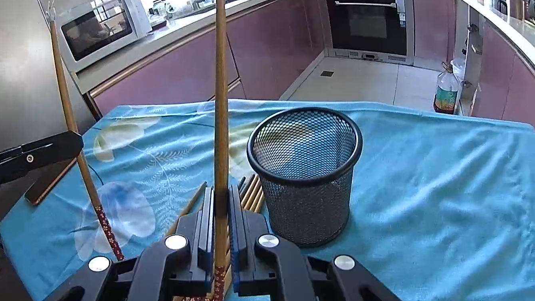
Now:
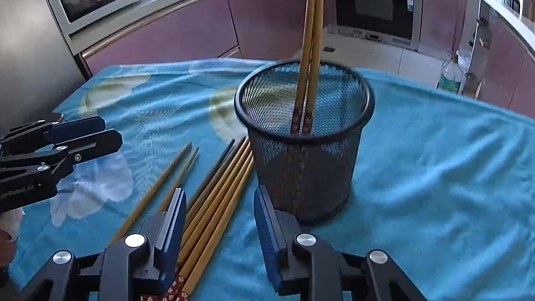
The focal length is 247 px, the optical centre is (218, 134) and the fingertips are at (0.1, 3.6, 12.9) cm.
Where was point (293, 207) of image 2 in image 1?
[299, 234]
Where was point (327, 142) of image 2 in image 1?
[322, 179]
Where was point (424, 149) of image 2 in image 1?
[417, 169]
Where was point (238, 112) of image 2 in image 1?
[249, 159]
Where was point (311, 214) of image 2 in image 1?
[314, 239]
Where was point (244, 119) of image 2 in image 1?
[254, 165]
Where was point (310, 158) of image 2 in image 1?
[310, 194]
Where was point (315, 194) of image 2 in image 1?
[316, 221]
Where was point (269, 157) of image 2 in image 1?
[276, 195]
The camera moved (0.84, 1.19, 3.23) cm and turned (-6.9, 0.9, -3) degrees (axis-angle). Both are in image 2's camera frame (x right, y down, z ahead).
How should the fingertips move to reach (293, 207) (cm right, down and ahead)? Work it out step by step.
In image 1: (299, 234)
Lens distortion: too large to triangulate
Estimated depth ≈ 17.3 cm
Right of the camera ≈ 5.6 cm
Down from the camera ≈ 5.4 cm
Offset = (right, down, depth) - fingertips = (5.6, 5.4, 17.3) - (0.1, 3.6, 12.9) = (5.5, 1.8, 4.4) cm
Is that point where the fingertips would close? no
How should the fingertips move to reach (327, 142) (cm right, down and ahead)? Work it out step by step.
In image 1: (322, 179)
Lens distortion: too large to triangulate
Estimated depth ≈ 11.5 cm
Right of the camera ≈ 5.4 cm
Down from the camera ≈ 0.4 cm
Offset = (right, down, depth) - fingertips = (5.4, 0.4, 11.5) - (0.1, 3.6, 12.9) = (5.3, -3.2, -1.4) cm
Is that point where the fingertips would close? no
